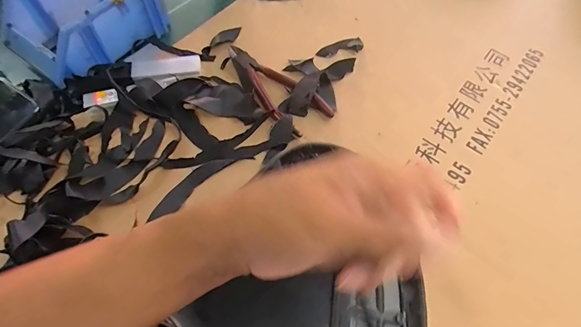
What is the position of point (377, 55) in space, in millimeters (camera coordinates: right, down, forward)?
(114, -141, 460)

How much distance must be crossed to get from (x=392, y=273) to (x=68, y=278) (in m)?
0.177

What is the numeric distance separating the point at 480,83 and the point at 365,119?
0.163 meters

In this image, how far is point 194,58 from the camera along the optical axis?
0.431 meters

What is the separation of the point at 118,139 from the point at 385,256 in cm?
32.0

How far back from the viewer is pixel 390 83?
43.9cm

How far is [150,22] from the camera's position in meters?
0.459

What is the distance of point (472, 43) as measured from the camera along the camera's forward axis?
0.493 m

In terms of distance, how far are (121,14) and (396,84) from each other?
345mm

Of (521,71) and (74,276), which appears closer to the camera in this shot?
(74,276)

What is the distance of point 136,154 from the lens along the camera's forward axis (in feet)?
1.216

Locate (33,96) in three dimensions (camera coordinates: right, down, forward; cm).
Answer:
(-28.7, -7.4, 39.2)

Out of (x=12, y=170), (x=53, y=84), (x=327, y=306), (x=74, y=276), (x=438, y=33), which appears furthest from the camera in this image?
(x=438, y=33)

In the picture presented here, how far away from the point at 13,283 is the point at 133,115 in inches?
8.86

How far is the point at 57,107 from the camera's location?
0.403 meters

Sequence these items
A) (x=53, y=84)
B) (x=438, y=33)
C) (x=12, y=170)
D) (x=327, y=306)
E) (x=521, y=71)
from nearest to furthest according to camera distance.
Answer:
1. (x=327, y=306)
2. (x=12, y=170)
3. (x=53, y=84)
4. (x=521, y=71)
5. (x=438, y=33)

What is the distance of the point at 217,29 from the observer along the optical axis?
1.555 ft

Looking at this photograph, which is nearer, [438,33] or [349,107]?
[349,107]

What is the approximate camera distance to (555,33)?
20.81 inches

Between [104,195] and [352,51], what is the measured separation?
0.338 metres

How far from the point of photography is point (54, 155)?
0.368 m

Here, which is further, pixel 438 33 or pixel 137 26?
pixel 438 33

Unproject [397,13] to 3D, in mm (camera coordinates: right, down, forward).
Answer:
(166, -232, 544)
